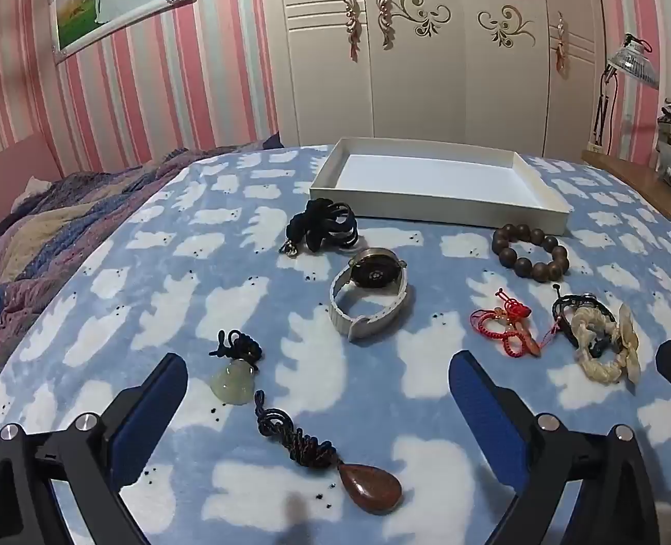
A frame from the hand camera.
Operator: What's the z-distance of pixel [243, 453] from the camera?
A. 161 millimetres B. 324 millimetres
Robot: A
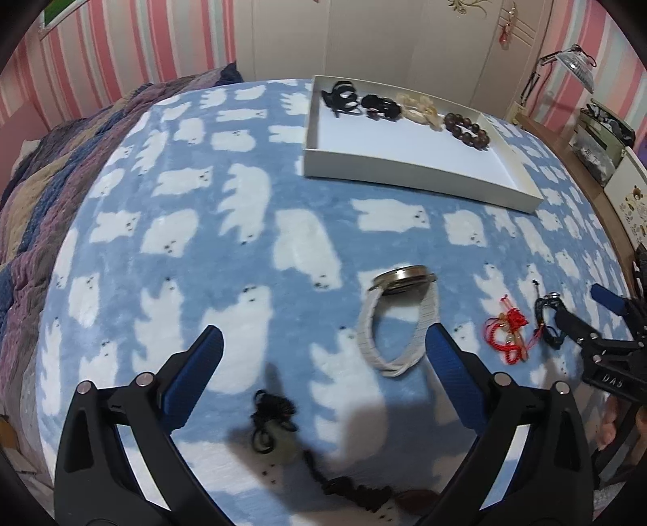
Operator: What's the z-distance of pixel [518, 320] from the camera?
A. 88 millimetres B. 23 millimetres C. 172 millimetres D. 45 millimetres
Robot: C
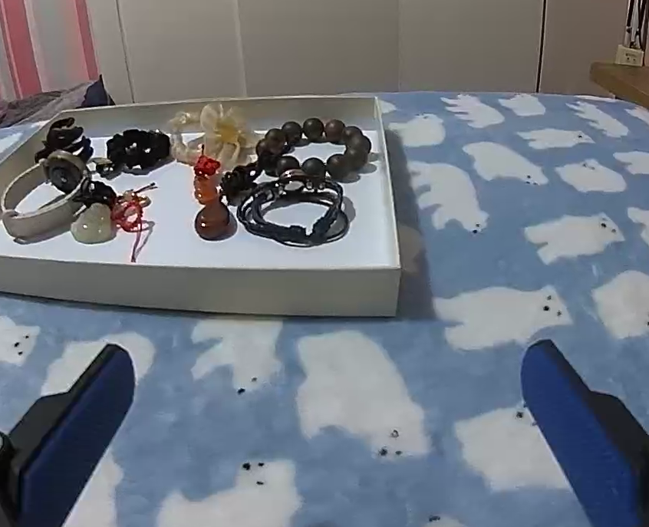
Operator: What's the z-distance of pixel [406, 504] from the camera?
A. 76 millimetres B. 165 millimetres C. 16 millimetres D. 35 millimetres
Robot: B
